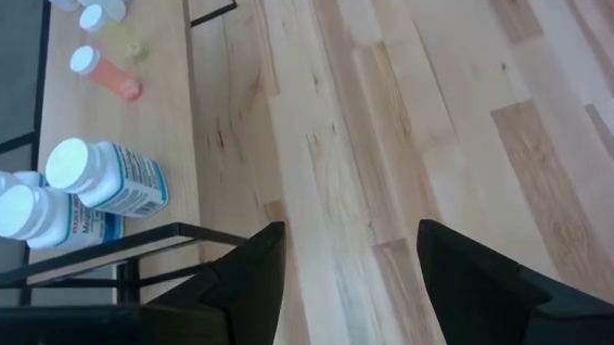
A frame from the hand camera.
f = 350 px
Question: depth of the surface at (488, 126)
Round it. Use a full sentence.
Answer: Judging by eye, the surface at (488, 126) is 39 centimetres from the camera.

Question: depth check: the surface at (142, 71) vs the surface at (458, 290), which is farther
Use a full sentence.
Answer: For the surface at (142, 71) versus the surface at (458, 290), the deeper object is the surface at (142, 71).

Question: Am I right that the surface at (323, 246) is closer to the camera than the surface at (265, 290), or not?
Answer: no

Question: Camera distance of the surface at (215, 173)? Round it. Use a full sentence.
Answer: The distance from the camera to the surface at (215, 173) is 49 centimetres.

